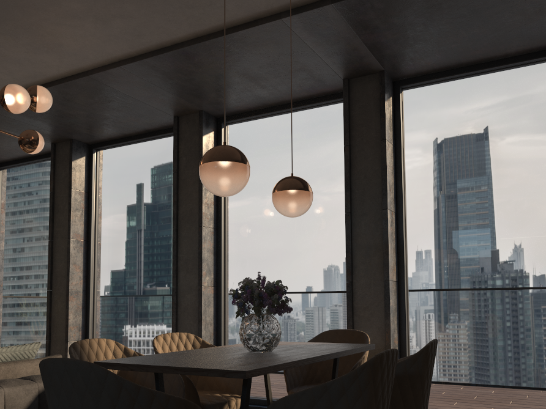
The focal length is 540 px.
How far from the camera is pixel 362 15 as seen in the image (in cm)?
391

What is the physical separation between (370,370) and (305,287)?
10.7 feet

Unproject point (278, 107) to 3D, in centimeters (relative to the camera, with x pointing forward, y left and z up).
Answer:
(553, -6, 96)

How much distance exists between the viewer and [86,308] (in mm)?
6422

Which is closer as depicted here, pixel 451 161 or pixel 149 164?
pixel 451 161

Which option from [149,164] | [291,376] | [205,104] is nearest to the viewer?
[291,376]

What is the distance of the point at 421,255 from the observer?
15.2 feet

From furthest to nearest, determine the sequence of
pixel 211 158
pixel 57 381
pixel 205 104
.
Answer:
pixel 205 104
pixel 211 158
pixel 57 381

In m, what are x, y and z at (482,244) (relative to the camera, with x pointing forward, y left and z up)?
(4.41, -1.72, -0.33)

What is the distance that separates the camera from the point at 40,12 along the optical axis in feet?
12.9

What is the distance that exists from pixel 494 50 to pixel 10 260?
635 cm

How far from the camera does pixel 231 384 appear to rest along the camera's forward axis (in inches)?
130

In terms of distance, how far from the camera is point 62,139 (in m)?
6.62

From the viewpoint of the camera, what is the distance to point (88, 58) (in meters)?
4.64

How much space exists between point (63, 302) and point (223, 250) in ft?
7.12

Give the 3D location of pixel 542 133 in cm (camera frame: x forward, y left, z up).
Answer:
(435, -213, 55)

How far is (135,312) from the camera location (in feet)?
20.0

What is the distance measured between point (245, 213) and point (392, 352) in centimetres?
367

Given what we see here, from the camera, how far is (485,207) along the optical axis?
445cm

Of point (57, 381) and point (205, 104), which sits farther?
point (205, 104)

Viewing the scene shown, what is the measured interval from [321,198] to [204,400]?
2.65m

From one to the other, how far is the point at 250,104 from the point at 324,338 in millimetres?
2696

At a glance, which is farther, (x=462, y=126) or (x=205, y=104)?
(x=205, y=104)
